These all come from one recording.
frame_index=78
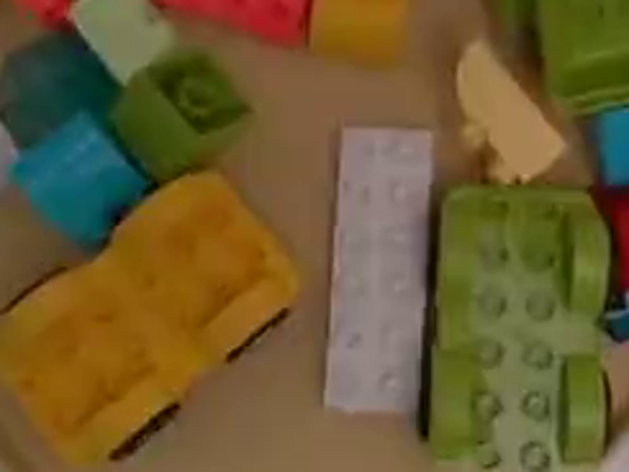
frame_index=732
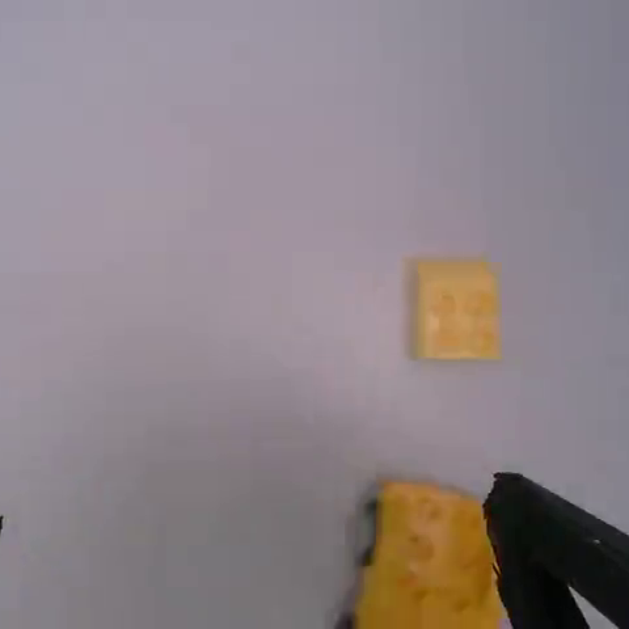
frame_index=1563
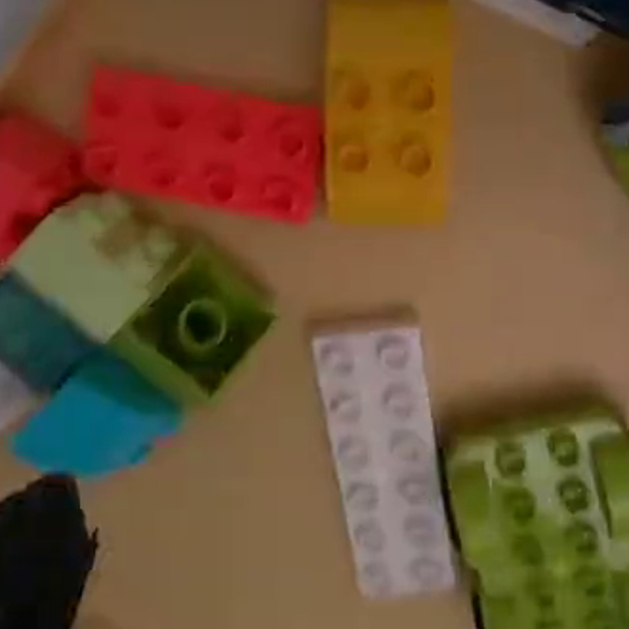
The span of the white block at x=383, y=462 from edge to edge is 0.03 m.
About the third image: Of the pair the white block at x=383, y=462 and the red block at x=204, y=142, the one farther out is the white block.
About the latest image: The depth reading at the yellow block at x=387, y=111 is 0.19 m.
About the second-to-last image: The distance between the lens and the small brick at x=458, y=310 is 0.22 m.
